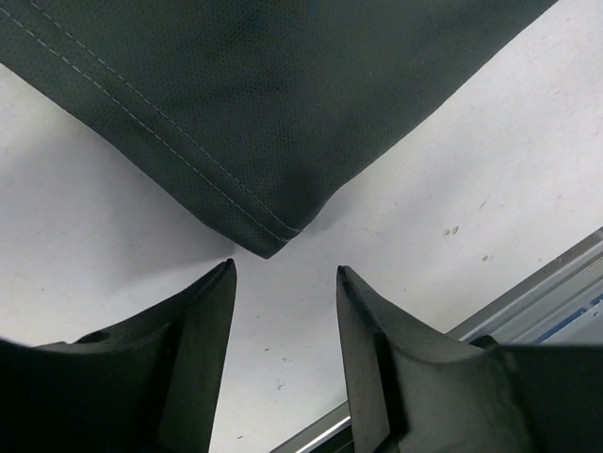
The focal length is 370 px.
Identify whichever of point column 243, row 18 and point column 264, row 180 lies farther from the camera.
point column 264, row 180

Can you tell how far point column 566, row 165 is from the camera (mm)?
204

State how much farther from the camera point column 598, row 125 is than point column 442, row 350. Report lengths in mm.
128

